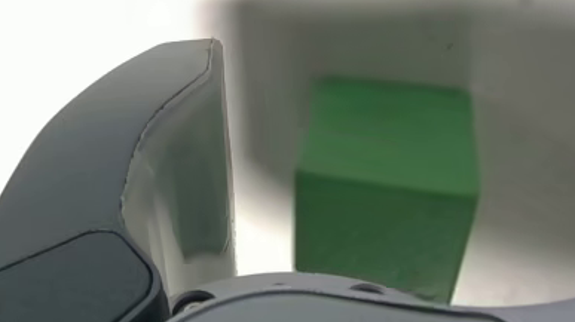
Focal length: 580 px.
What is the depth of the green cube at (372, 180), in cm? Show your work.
Real span ≈ 3.8 cm
Edge pixels: (299, 165), (475, 201)
Span in the image = sqrt((475 - 299)^2 + (201 - 165)^2) = 180 px
Distance = focal length * real span / span in the image = 580 * 3.8 / 180 = 12.2 cm
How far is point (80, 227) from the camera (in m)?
0.075
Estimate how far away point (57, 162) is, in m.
0.087
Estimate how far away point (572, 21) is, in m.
0.133
